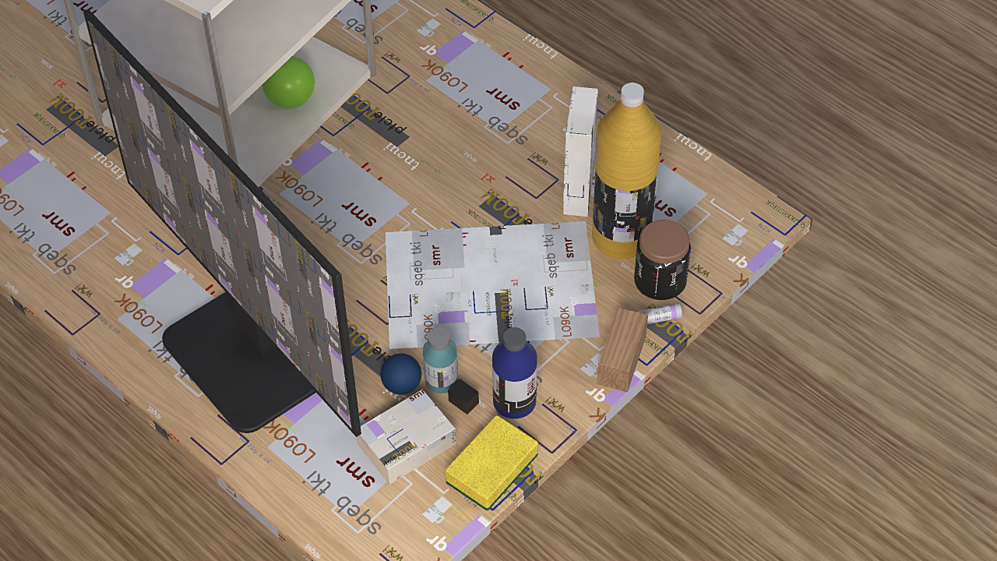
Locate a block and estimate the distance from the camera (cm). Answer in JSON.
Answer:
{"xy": [622, 349], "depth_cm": 251.3}

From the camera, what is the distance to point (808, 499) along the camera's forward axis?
345.0cm

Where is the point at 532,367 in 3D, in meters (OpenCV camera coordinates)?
(0.045, 0.115, 2.429)

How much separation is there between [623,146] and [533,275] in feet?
0.895

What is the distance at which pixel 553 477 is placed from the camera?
3.484 metres

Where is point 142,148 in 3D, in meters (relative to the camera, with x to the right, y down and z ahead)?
(-0.473, -0.176, 2.437)

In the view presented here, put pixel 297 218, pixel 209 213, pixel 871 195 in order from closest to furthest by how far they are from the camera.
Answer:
pixel 209 213, pixel 297 218, pixel 871 195

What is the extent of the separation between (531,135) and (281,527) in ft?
2.495

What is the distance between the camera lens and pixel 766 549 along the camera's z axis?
3.387m

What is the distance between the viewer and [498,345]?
2437mm

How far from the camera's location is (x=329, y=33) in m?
2.953

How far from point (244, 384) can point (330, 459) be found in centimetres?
16.9

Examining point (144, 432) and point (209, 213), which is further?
point (144, 432)

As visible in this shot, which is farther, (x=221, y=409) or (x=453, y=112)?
(x=453, y=112)

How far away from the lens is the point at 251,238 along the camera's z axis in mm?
2251

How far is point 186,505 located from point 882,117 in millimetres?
1730

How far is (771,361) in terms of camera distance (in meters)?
3.640

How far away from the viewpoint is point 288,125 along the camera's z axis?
9.228ft
